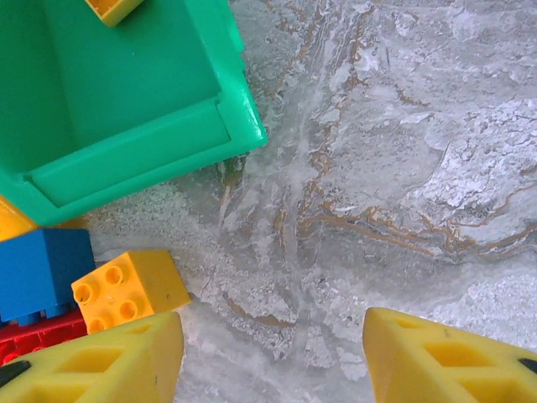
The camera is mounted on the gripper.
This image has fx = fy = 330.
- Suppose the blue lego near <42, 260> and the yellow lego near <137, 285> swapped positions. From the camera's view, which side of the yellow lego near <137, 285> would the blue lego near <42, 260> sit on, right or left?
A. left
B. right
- B
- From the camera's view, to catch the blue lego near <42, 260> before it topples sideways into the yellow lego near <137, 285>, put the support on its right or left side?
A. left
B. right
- B
